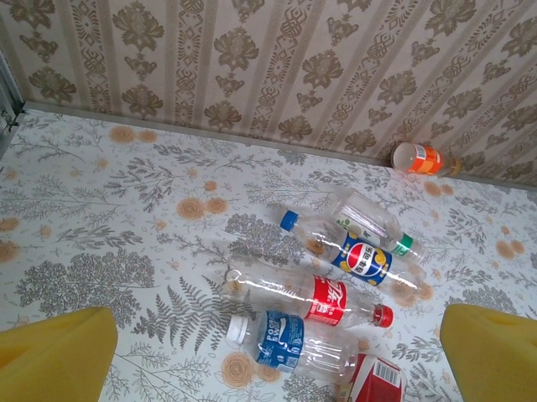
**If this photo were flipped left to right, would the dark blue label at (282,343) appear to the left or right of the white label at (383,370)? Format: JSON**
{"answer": "right"}

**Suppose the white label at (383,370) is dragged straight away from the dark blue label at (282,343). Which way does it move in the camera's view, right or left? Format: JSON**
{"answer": "right"}

